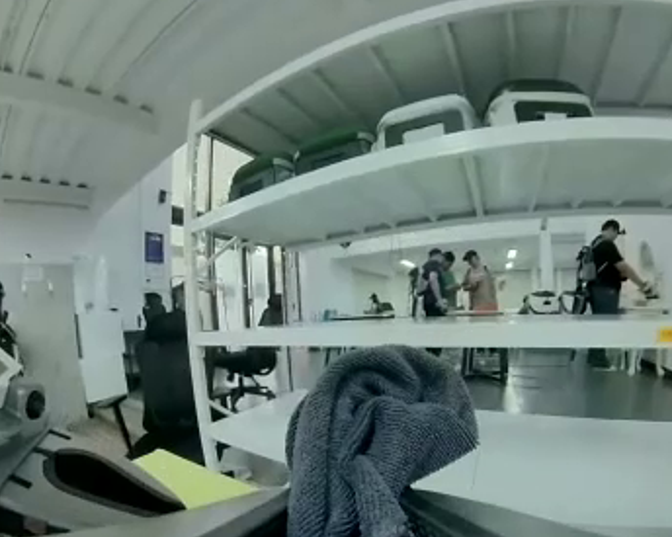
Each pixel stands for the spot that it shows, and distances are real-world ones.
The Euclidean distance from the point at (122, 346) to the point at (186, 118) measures 265 cm.
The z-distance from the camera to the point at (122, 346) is 308 cm.
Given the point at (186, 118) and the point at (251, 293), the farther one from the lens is the point at (251, 293).
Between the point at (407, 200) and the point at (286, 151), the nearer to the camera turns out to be the point at (407, 200).
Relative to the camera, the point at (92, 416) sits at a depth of 260 cm.
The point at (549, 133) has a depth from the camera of 54 cm.
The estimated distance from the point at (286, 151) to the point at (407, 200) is 74 cm.
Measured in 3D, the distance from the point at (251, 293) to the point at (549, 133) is 604 cm.
